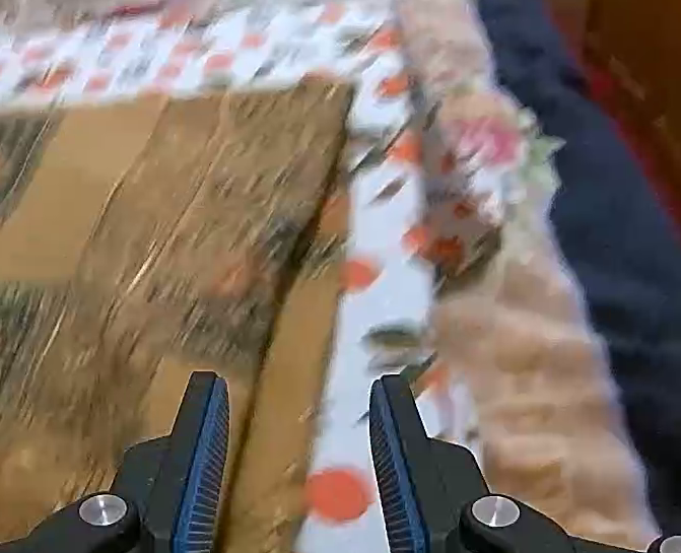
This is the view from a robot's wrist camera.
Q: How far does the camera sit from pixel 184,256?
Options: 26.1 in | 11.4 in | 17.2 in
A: 11.4 in
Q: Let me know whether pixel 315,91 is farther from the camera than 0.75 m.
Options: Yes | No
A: No
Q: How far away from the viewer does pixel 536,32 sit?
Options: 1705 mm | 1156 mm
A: 1156 mm
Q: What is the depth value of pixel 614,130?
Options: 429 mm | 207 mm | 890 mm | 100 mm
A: 890 mm
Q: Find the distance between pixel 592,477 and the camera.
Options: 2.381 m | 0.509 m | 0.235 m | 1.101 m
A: 0.509 m
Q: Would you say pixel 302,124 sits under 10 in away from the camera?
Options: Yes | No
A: No
